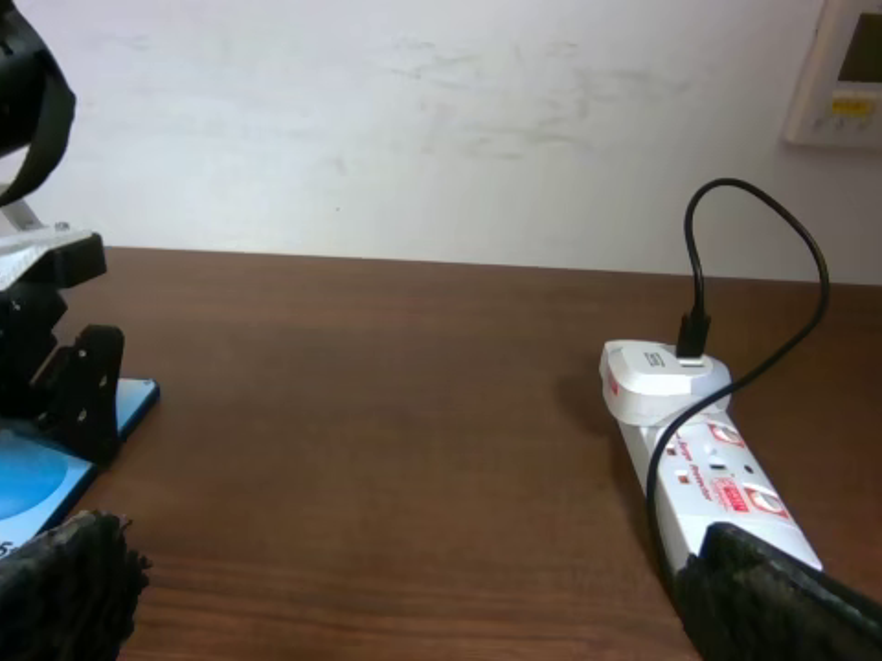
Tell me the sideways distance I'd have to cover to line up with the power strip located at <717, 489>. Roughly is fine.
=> Close to 0.16 m right.
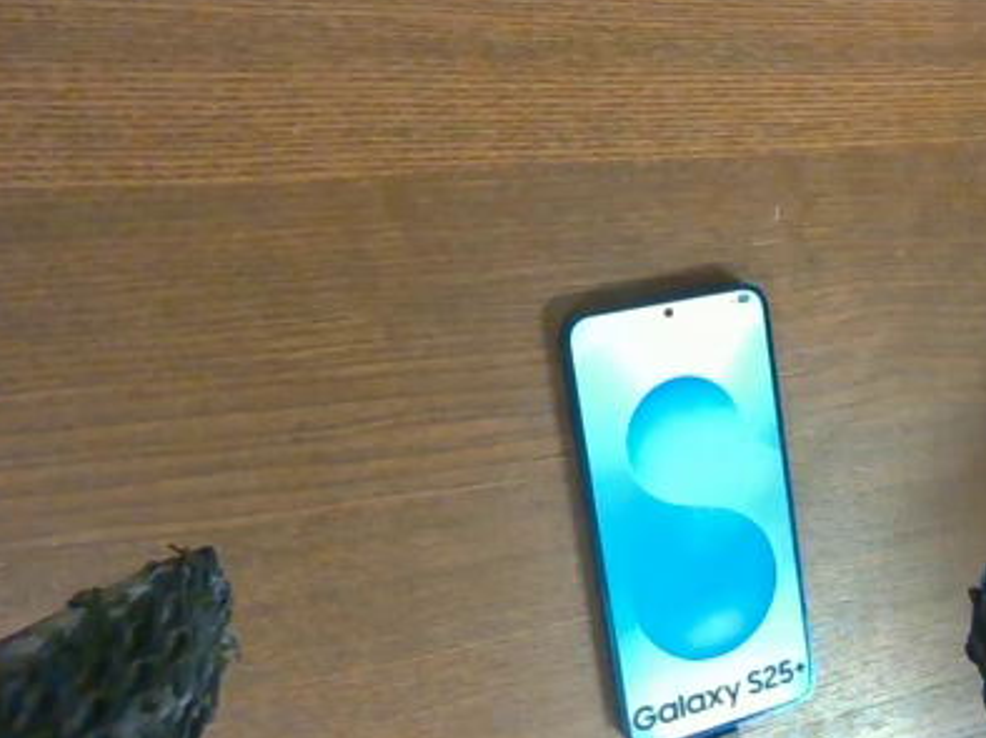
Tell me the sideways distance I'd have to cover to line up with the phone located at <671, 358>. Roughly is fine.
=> Close to 0.02 m right.
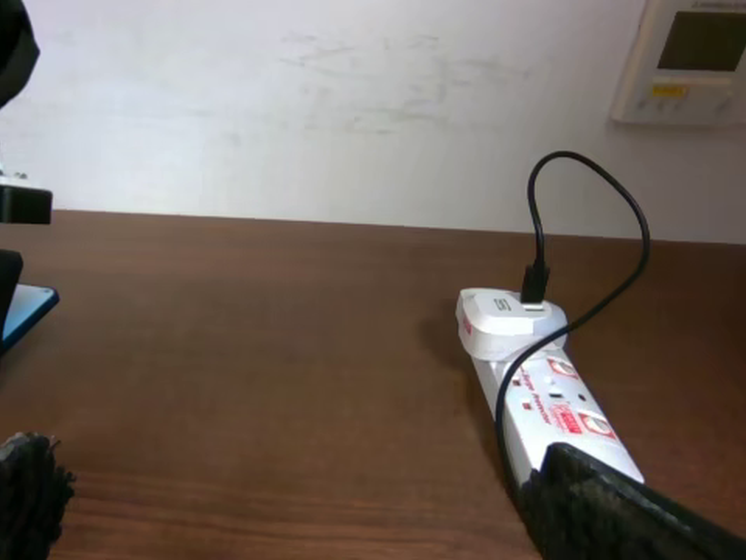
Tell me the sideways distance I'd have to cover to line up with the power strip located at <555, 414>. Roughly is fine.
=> Close to 0.16 m right.
